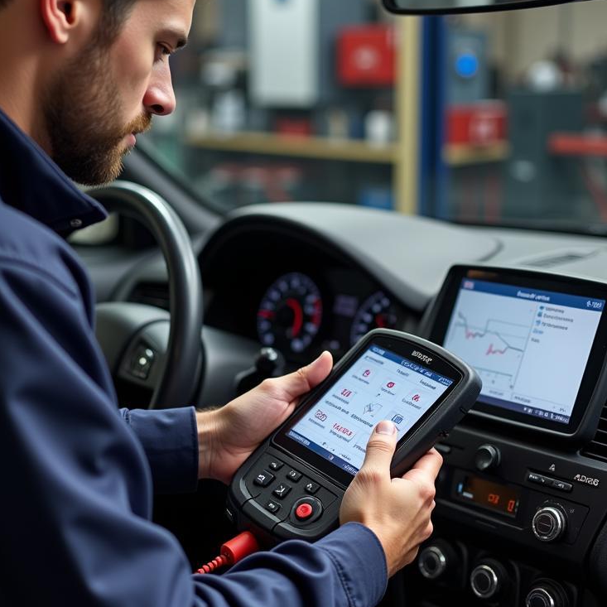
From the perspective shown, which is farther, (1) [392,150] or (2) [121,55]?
(1) [392,150]

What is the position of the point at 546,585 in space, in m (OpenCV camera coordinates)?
(0.31, 0.36, 1.29)

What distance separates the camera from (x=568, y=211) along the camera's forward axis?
6.88 m

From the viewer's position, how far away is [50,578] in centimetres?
67

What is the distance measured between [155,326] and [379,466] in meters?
0.85

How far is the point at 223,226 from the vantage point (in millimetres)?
1919

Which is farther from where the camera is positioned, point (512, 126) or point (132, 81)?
point (512, 126)

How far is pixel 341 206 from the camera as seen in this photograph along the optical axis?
6.25 ft

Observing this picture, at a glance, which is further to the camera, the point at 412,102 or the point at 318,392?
the point at 412,102

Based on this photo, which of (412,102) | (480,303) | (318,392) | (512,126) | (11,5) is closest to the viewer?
(11,5)

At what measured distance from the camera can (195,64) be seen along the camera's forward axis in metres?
10.2

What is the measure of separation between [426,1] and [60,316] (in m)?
1.18

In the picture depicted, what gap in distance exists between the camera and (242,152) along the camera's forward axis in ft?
27.8

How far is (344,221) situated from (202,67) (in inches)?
324

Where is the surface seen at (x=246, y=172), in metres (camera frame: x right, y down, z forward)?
(-0.49, -1.12, 8.41)

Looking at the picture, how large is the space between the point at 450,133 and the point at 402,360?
20.5 ft

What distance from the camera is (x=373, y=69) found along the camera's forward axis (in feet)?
25.2

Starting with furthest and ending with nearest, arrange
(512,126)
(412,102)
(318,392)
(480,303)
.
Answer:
(512,126), (412,102), (480,303), (318,392)

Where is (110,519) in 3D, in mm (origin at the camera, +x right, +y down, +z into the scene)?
(-135, 152, 690)

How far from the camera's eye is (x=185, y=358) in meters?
1.49

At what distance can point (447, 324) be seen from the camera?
58.1 inches

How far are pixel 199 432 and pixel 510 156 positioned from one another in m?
6.12

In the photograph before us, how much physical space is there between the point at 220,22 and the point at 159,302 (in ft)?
24.5
